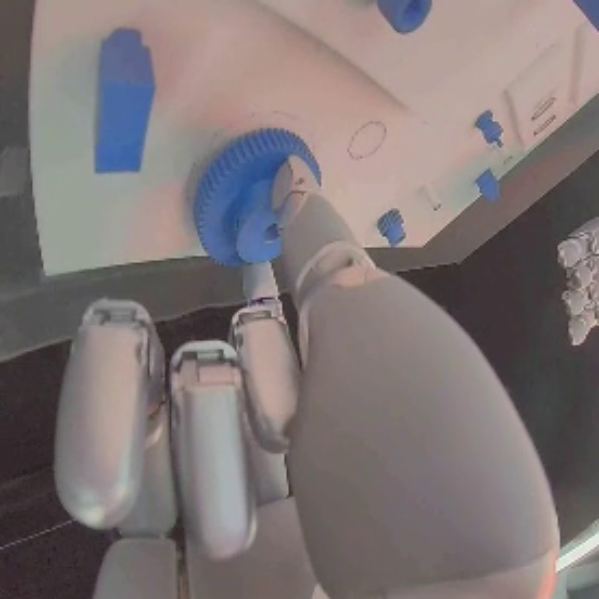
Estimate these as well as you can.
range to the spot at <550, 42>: 4 inches.
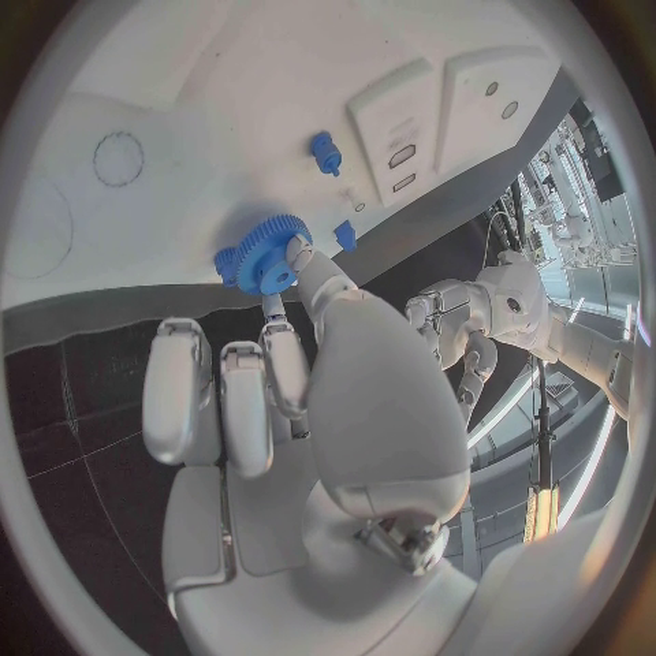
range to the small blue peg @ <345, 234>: 7 inches.
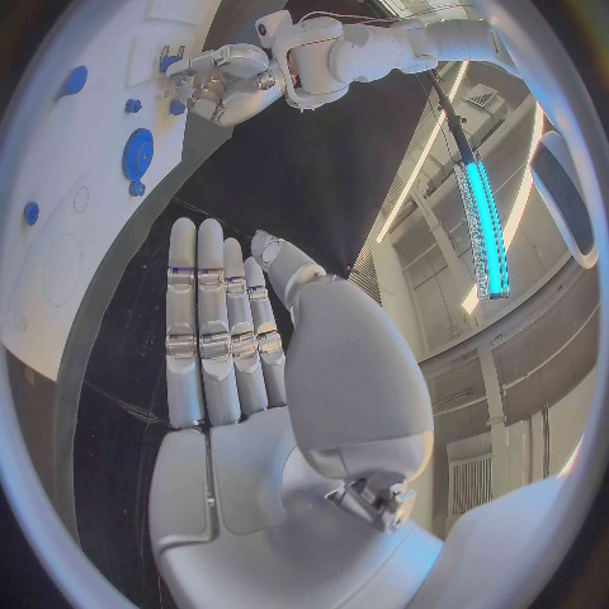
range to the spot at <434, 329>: 77 inches.
